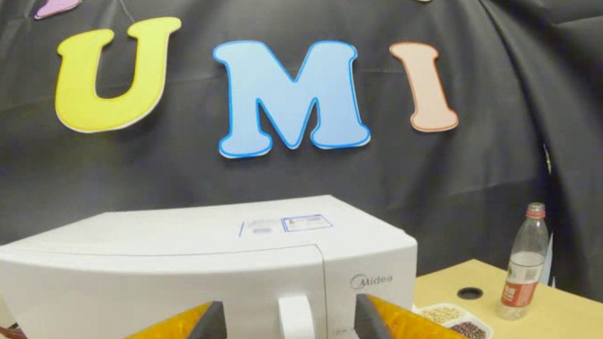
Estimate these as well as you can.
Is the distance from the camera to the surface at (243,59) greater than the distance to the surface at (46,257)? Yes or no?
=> Yes
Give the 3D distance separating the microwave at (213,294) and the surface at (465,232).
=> 807 millimetres
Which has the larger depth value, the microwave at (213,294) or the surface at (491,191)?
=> The surface at (491,191)
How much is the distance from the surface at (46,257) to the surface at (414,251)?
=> 330 millimetres
